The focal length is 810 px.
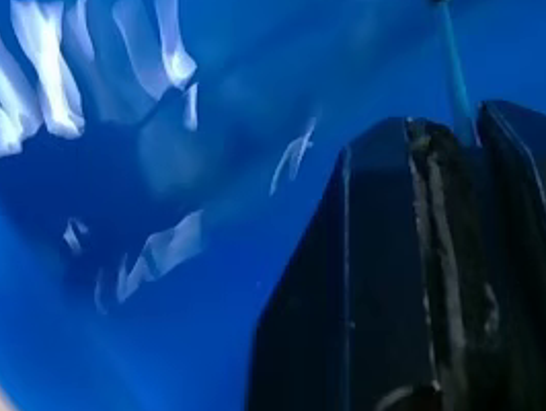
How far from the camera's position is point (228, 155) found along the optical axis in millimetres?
164

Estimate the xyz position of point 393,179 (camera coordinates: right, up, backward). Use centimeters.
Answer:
(1.1, 0.2, -7.2)

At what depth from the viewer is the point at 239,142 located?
165 millimetres

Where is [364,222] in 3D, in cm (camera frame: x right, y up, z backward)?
(0.8, -0.1, -6.8)

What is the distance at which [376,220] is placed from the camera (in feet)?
0.224

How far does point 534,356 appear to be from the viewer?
0.062 m

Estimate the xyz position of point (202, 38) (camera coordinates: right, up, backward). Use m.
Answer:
(-0.014, 0.034, -0.164)

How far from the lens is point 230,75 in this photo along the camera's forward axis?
0.543 ft

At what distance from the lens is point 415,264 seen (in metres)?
0.064

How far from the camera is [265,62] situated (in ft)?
0.552

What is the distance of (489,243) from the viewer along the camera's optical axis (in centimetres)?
6.9

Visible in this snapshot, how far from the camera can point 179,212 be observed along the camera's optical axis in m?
0.161
